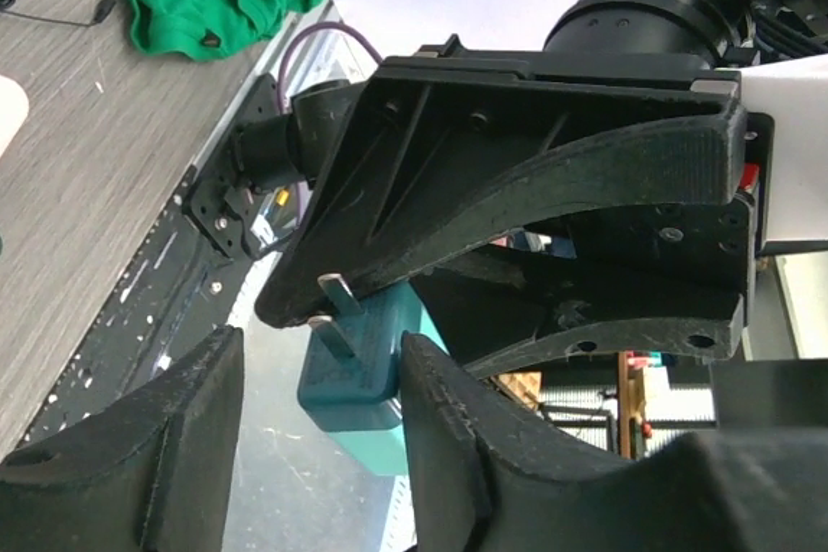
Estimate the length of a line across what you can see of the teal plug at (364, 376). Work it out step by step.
Actual size ≈ 4.2 cm
Edges: (346, 450), (386, 291)
Size in pixels = √((386 - 346)² + (450 - 291)²) = 164 px
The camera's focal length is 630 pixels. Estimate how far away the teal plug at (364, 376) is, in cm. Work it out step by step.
Distance from the camera = focal length · actual size / size in pixels = 630 · 4.2 / 164 = 16.1 cm
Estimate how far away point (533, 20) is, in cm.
71.8
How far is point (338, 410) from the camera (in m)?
0.150
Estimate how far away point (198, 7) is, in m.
0.515
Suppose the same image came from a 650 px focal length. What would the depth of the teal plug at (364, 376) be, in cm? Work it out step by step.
Distance from the camera = focal length · actual size / size in pixels = 650 · 4.2 / 164 = 16.6 cm
